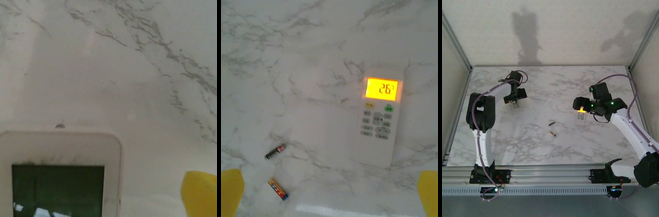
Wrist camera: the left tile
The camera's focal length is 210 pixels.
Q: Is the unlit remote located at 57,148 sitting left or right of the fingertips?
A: Left, that's it.
